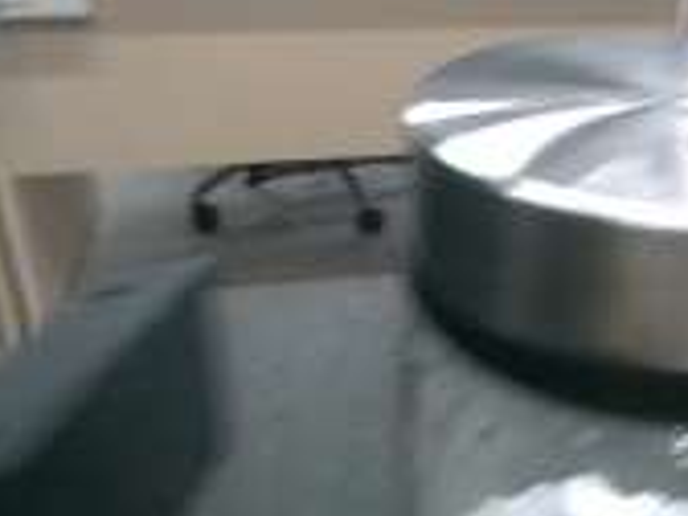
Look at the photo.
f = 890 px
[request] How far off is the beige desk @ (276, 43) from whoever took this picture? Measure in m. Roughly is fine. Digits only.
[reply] 1.4
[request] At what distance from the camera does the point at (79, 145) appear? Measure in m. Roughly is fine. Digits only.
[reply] 1.5
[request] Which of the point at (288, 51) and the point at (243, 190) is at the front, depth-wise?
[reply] point at (288, 51)
